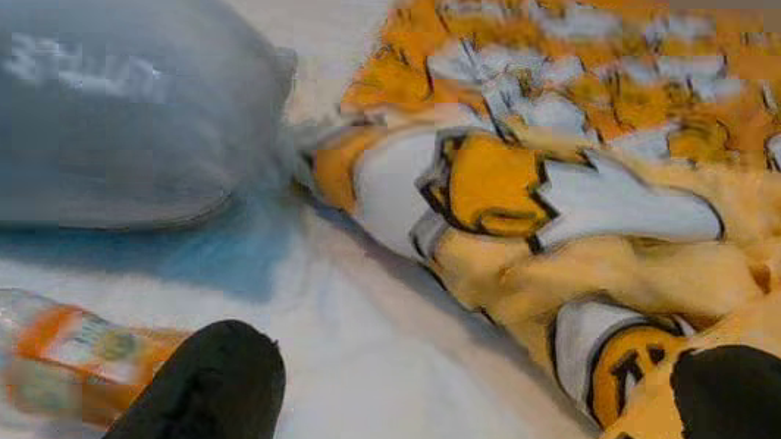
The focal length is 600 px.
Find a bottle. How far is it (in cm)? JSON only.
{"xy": [53, 351], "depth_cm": 25.9}
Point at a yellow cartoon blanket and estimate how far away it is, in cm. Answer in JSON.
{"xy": [626, 213], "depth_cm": 32.7}
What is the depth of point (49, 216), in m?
0.368
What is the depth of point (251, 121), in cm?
36.6
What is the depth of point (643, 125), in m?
0.626
